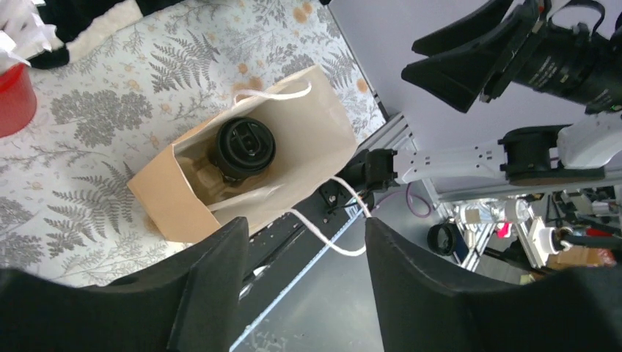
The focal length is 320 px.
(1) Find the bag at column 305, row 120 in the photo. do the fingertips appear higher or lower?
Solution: lower
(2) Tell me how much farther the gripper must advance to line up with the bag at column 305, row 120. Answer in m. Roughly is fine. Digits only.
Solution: 0.28
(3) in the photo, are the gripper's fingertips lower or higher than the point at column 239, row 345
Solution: higher
